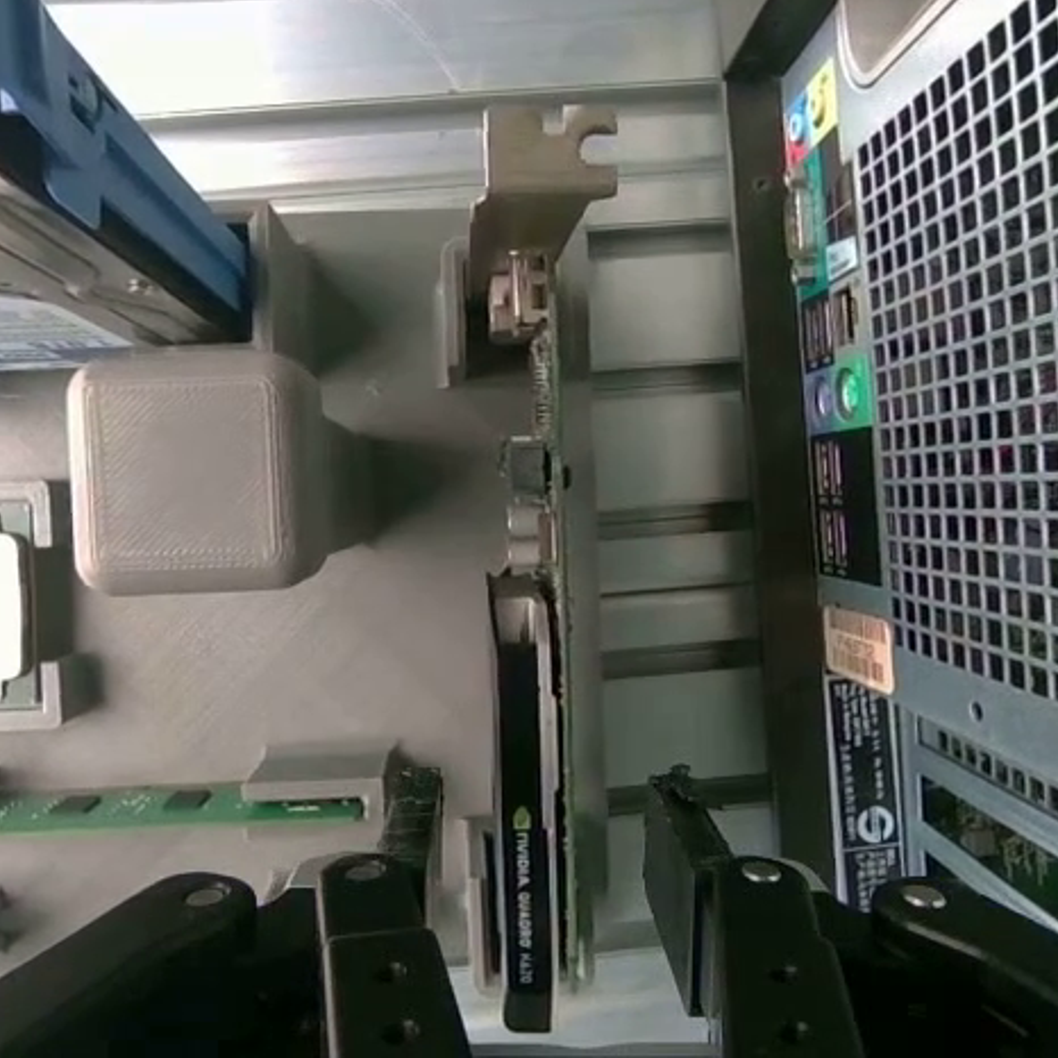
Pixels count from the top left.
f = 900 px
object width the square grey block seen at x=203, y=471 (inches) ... 1.2
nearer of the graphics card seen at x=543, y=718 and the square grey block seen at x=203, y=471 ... square grey block
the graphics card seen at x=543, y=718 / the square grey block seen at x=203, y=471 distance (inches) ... 3.6
